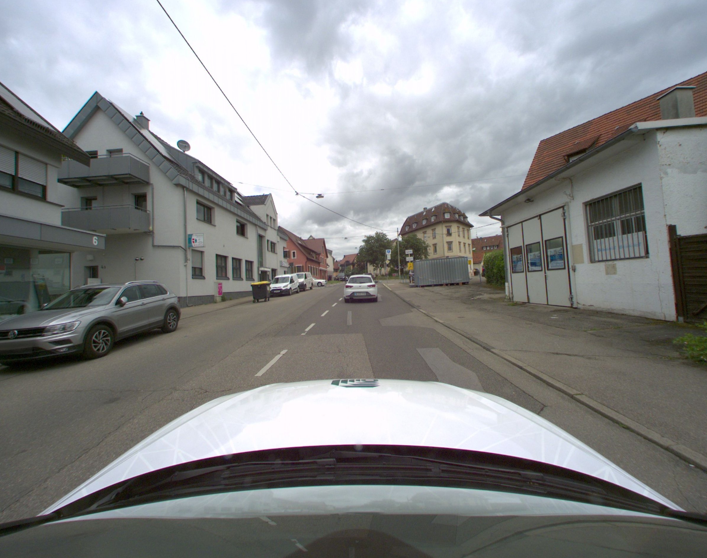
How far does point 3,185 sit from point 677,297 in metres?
20.3

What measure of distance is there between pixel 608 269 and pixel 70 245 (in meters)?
16.4

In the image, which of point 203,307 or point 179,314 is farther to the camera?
point 203,307

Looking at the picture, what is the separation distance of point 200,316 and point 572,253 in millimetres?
14469

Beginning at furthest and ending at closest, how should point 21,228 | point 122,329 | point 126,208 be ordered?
1. point 126,208
2. point 21,228
3. point 122,329

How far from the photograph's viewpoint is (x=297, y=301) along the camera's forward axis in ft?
57.8

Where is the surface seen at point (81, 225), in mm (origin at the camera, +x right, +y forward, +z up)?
(-14432, 15017, 2830)

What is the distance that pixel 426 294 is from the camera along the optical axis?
56.3ft

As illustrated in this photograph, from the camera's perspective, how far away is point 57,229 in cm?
891

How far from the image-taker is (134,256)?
1642 centimetres

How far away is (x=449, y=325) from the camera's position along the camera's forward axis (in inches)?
313

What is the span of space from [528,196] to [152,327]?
43.5ft

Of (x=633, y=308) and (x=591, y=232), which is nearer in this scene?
(x=633, y=308)

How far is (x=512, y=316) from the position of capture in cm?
871

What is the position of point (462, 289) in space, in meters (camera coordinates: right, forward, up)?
(7.17, 19.10, -0.69)

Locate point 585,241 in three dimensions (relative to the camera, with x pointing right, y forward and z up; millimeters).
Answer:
(6904, 8596, 1096)

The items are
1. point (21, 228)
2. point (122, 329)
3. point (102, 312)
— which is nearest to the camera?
point (102, 312)

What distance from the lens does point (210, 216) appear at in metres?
20.2

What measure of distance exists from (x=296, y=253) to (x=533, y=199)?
4152 centimetres

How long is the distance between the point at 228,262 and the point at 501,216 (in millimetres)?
18723

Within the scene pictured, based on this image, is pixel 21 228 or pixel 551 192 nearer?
pixel 21 228

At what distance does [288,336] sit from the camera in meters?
7.43

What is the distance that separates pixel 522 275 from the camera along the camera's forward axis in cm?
1168
